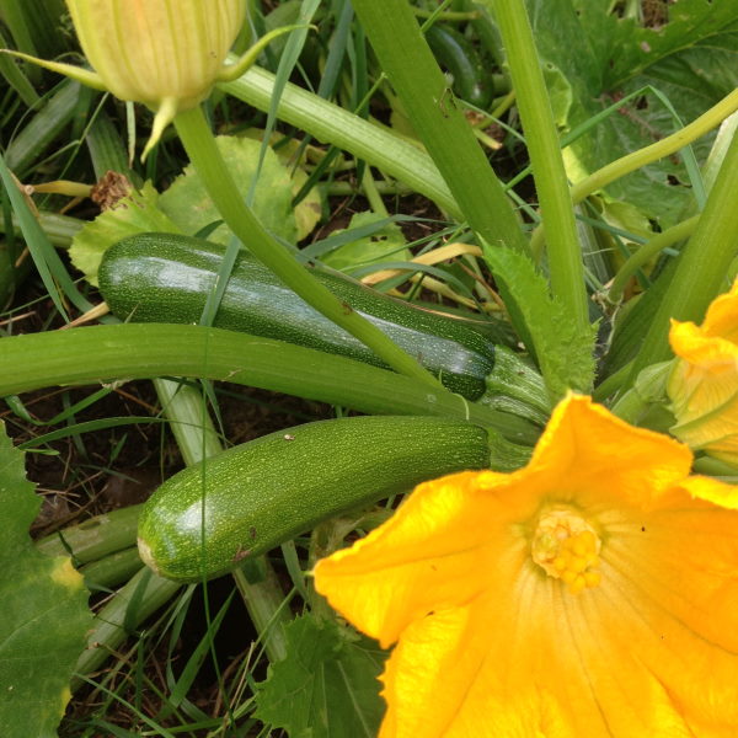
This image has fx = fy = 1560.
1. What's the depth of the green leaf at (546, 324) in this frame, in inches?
Around 23.1 inches.
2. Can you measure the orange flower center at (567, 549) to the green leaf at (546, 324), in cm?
Estimated: 8.7 centimetres.
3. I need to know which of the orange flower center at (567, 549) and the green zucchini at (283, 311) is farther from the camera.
The green zucchini is farther.
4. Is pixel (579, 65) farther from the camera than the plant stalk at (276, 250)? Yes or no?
yes
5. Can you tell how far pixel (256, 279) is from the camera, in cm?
That's 71.0 centimetres.
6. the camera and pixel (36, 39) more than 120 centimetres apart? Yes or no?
no
